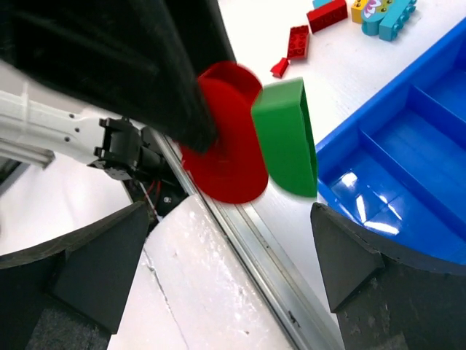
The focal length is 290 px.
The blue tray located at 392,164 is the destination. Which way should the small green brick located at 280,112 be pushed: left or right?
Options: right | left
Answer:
right
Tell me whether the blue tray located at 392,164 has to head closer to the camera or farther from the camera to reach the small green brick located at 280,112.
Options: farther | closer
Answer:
closer
